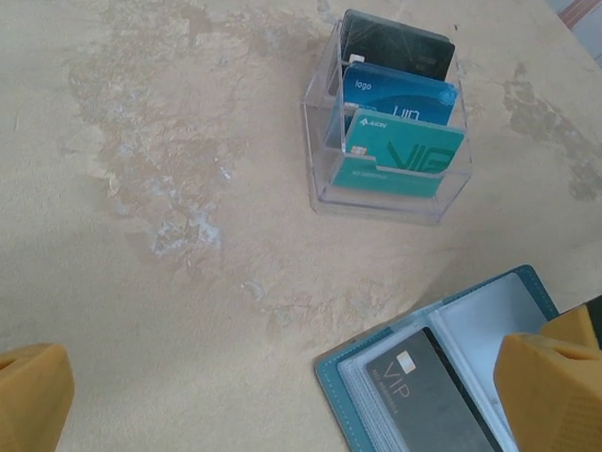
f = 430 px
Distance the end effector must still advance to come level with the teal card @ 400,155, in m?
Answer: 0.212 m
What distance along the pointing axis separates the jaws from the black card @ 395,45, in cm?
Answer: 24.9 cm
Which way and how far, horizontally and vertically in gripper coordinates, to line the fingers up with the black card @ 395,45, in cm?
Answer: 8.2 cm right / 3.9 cm up
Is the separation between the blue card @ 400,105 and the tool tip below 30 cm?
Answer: yes
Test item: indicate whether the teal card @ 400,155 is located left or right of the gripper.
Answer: right
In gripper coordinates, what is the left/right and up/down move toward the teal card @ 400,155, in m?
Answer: 0.085 m right / 0.029 m down
